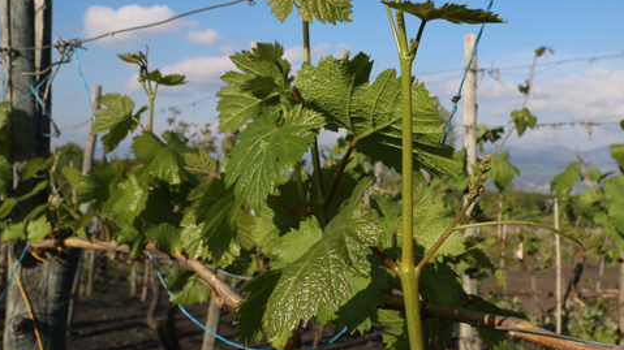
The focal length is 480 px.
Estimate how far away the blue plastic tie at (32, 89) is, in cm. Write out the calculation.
Edges: (52, 65), (42, 106)
Physical size ≈ 25.0 cm
Size in the image = √((52 - 42)² + (106 - 65)²) = 42 px
Depth = focal length · physical size / size in the image = 480 · 25.0 / 42 = 285.7 cm
